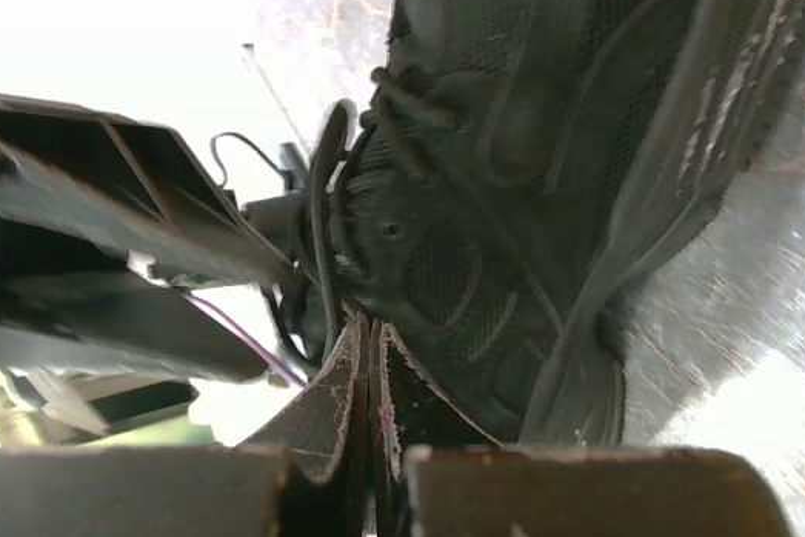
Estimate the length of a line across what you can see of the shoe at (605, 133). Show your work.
True size ≈ 9.8 cm
Edges: (389, 29), (722, 190)
Size in the image = √((722 - 389)² + (190 - 29)²) = 370 px
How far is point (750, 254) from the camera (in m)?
0.161
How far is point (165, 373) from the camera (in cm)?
16.8
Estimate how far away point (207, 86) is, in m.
0.778
